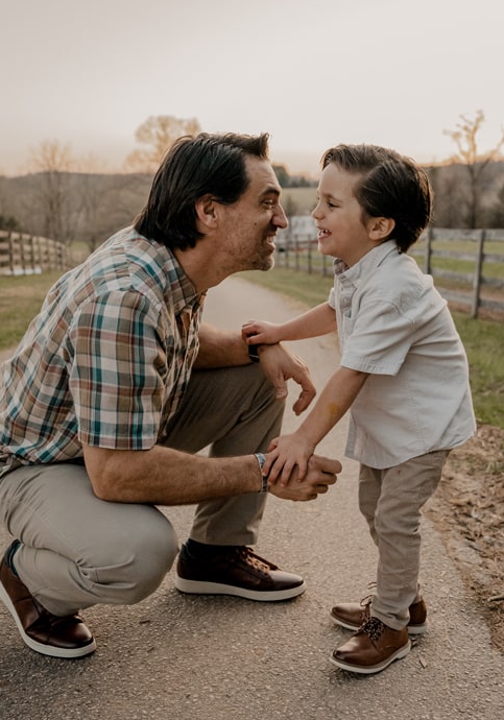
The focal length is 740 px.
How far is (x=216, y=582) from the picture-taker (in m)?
2.89

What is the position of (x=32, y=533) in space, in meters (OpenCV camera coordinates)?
(-0.73, 0.58, 2.43)

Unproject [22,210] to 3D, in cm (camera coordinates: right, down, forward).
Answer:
(-1923, -1254, 6156)

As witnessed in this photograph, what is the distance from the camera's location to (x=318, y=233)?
8.79 ft

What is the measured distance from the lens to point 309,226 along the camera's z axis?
60144 mm

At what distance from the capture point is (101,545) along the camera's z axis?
2304mm

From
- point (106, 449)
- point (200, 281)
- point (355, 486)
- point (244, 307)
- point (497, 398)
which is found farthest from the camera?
point (244, 307)

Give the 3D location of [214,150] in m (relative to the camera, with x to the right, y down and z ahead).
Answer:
(-0.13, -0.73, 2.57)

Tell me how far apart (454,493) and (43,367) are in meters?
2.62

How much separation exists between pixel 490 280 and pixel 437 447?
11300 millimetres

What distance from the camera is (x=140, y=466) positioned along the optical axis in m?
2.31

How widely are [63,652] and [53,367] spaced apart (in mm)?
939

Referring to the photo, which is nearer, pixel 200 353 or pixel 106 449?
pixel 106 449

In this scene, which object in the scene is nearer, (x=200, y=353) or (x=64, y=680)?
(x=64, y=680)

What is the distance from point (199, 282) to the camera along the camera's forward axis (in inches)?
107

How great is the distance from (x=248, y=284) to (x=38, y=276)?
377 inches

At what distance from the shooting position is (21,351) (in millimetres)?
2556

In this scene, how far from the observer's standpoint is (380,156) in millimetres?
2525

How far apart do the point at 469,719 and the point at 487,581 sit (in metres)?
0.95

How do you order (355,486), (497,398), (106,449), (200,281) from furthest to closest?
(497,398)
(355,486)
(200,281)
(106,449)

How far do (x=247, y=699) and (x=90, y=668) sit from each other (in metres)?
0.54

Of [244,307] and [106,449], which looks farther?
[244,307]

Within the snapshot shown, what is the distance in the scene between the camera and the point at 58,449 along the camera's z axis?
2.54 meters
